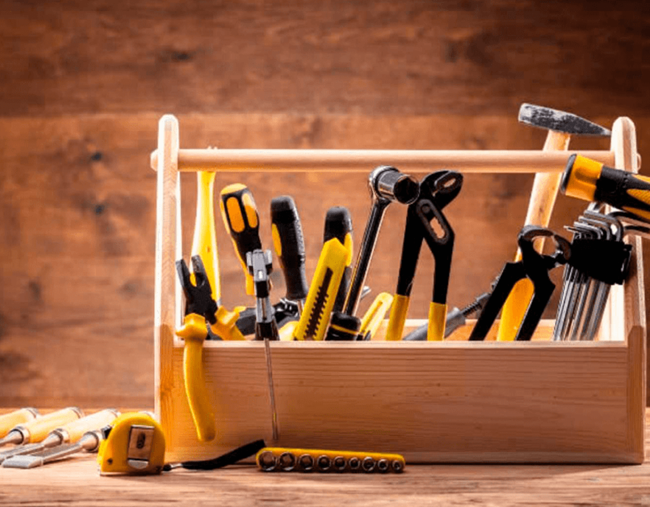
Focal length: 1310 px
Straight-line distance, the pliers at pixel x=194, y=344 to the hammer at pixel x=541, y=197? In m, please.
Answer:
0.380 m
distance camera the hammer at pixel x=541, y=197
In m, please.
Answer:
1.259 m
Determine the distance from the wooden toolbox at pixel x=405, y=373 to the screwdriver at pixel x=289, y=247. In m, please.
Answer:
0.173 m
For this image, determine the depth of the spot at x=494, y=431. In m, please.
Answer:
1.111 m
